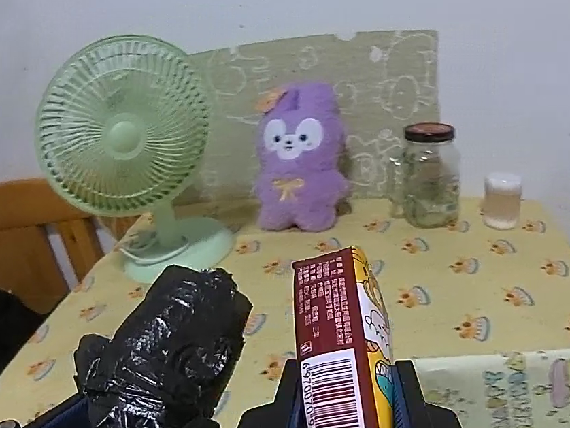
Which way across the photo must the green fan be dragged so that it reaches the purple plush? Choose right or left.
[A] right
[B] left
A
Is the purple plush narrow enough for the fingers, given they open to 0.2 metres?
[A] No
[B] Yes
B
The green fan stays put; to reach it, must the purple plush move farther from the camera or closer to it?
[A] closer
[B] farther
A
